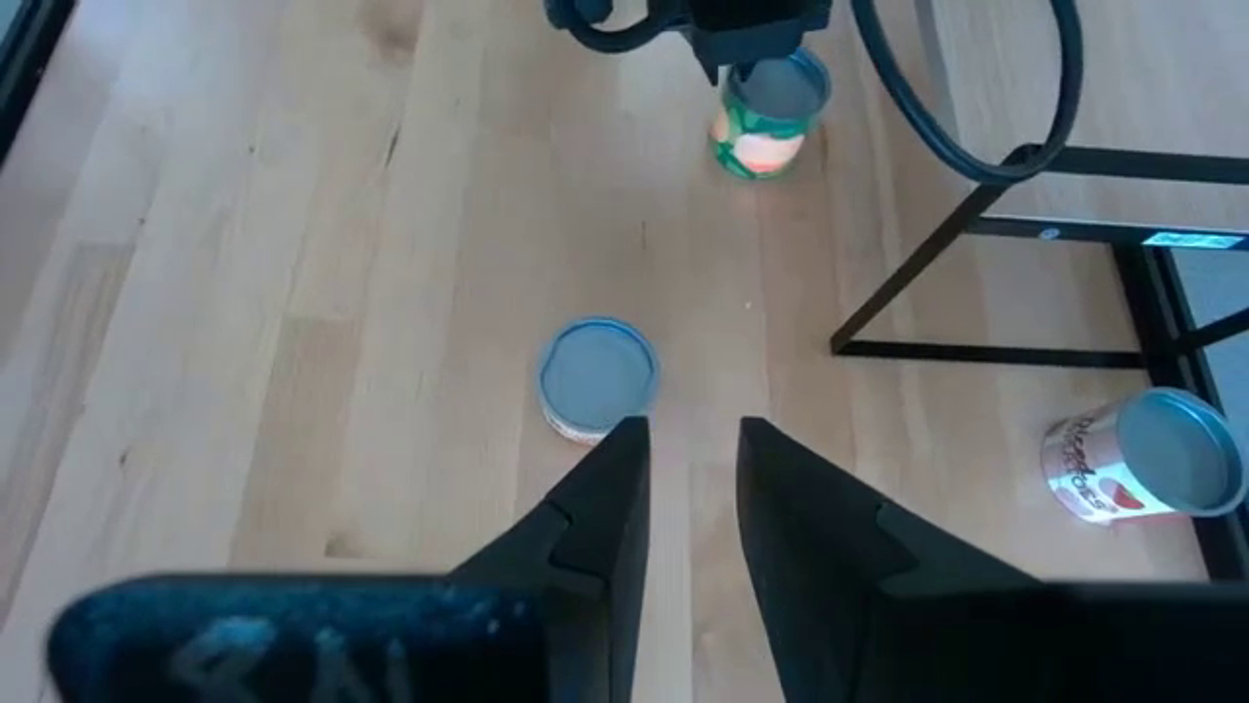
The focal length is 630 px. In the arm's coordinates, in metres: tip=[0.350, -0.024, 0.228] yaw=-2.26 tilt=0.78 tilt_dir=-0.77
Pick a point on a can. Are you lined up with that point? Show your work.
Can: at (1142, 459)
Spot straight below the gripper: (604, 567)
Error right in the image ≈ 0.267 m
Error up in the image ≈ 0.047 m
Image right, in the arm's axes = (cos(yaw), sin(yaw)) = (cos(-2.26), sin(-2.26)) = (-0.636, -0.772)
Image up, in the arm's axes = (-sin(yaw), cos(yaw)) = (0.772, -0.636)
Move = error right * image right + error up * image up = 0.267 * (-0.636, -0.772) + 0.047 * (0.772, -0.636) = (-0.134, -0.236) m
Target = tip + move = (0.350, -0.024) + (-0.134, -0.236) = (0.216, -0.260) m
Distance to move = sqrt((-0.134)^2 + (-0.236)^2) = 0.271 m
Lined up (within 0.02 m)? 0.271 >= 0.02, so no
